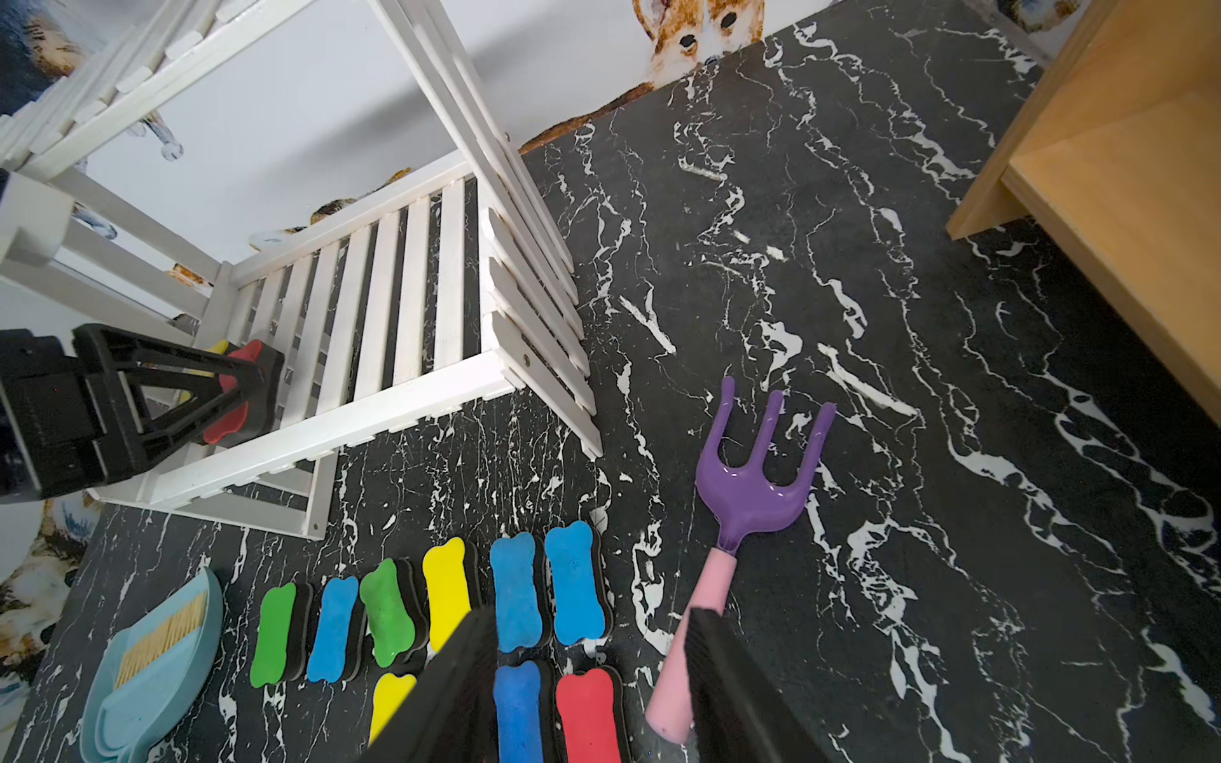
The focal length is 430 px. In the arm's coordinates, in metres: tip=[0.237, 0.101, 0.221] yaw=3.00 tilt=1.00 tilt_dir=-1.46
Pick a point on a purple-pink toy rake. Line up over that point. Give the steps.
Purple-pink toy rake: pixel (752, 475)
Going straight down, the gripper lands at: (714, 632)
Error right in the image ~ 0.037 m
Error up in the image ~ 0.088 m
Image right, in the arm's axes = (cos(yaw), sin(yaw)) = (cos(3.00), sin(3.00)) = (-0.990, 0.141)
Image up, in the arm's axes = (-sin(yaw), cos(yaw)) = (-0.141, -0.990)
Move = error right * image right + error up * image up = 0.037 * (-0.990, 0.141) + 0.088 * (-0.141, -0.990) = (-0.049, -0.082) m
New position = tip + move = (0.237, 0.101) + (-0.049, -0.082) = (0.188, 0.019) m
Length of the move = sqrt((-0.049)**2 + (-0.082)**2) = 0.096 m
Lined up before the move (within 0.02 m)? 0.096 >= 0.02, so no
